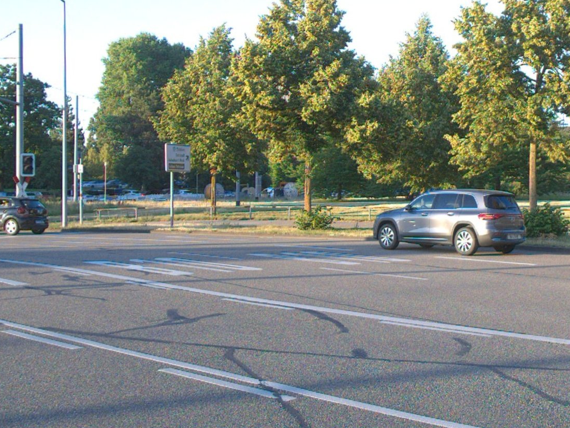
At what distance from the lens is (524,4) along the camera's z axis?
27211 mm

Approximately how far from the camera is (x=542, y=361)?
7577mm

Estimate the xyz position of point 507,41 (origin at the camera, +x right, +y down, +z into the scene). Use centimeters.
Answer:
(734, -545, 2700)

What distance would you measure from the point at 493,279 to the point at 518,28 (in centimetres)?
1237

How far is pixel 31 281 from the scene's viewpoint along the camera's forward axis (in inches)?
579

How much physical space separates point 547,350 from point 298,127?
25.8 m

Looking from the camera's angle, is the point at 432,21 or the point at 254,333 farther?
the point at 432,21

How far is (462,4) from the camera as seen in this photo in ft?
81.5

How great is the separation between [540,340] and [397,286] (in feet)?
17.1

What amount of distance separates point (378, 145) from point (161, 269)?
57.2 ft

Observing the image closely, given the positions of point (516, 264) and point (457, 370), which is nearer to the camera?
point (457, 370)

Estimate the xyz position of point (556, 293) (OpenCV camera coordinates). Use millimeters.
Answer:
(4222, 1189, 12711)

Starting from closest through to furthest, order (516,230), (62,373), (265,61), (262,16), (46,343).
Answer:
(62,373) < (46,343) < (516,230) < (265,61) < (262,16)

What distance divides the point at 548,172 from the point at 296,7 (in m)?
33.6

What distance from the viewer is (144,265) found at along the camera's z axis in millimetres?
17916

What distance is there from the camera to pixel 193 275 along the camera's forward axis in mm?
15751

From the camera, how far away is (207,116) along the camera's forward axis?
44867mm

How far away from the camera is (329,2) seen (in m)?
33.0

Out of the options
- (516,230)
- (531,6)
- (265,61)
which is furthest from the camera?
(265,61)

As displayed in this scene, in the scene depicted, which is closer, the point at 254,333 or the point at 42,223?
the point at 254,333

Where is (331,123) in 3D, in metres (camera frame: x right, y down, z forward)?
(1.92, -3.58, 34.54)

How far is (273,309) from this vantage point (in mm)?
11045

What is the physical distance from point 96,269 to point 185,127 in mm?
29045
